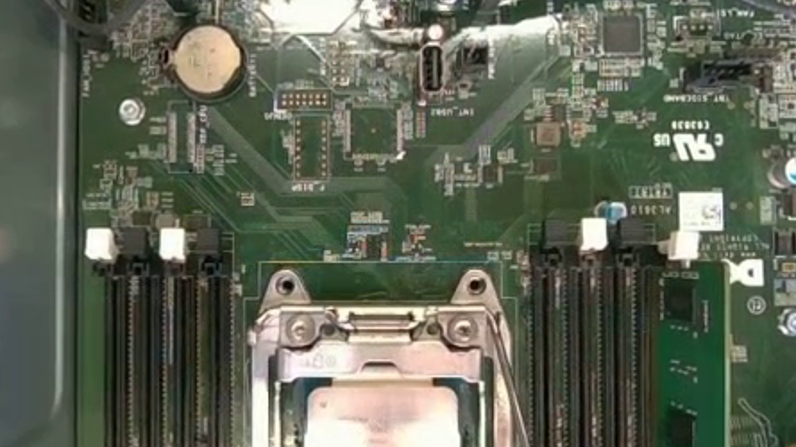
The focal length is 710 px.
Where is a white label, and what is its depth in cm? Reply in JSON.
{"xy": [702, 210], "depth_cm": 20.7}
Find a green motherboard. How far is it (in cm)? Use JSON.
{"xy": [646, 185], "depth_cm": 20.8}
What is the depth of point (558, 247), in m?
0.20
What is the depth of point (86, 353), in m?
0.21
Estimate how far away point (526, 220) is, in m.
0.21
